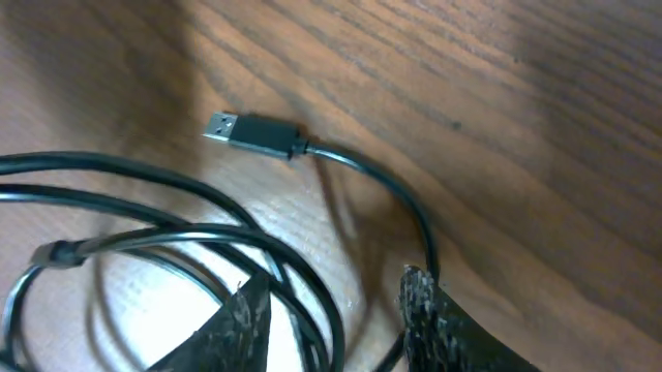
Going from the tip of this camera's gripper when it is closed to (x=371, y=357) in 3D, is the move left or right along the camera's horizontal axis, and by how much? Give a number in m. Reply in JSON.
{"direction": "right", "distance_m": 0.018}

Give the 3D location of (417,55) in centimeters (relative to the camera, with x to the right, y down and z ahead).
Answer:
(3.8, -5.5, 14.1)

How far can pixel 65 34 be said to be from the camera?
164mm

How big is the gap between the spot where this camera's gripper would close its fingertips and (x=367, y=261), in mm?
48

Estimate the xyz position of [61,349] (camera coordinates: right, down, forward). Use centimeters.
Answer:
(-12.5, 7.8, 15.7)

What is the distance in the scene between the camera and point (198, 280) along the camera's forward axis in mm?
149

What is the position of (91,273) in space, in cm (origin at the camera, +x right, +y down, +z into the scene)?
(-11.1, 4.2, 15.6)

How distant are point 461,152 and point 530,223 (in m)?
0.039

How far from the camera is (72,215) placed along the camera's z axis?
15.9 centimetres

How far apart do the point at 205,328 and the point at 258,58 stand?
0.120 meters

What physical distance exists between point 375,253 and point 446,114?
6.5 centimetres

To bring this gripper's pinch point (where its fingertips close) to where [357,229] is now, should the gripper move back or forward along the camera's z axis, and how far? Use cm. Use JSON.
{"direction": "forward", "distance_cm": 4.6}

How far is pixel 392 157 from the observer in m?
0.140

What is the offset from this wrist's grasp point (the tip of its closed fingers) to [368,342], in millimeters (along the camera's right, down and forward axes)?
(17, 30, 43)

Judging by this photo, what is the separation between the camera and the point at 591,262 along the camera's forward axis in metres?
0.128

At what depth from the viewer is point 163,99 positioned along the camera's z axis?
0.510 feet

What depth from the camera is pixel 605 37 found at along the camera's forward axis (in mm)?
132

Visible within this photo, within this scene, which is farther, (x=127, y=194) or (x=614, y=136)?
(x=127, y=194)

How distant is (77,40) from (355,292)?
0.589 ft

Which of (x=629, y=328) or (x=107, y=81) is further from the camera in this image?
(x=107, y=81)

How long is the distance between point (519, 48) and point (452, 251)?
87 mm

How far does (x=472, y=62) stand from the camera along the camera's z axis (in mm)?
138

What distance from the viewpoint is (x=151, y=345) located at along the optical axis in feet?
0.495

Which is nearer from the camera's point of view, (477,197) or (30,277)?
(477,197)

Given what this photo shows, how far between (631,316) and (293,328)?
13.0 cm
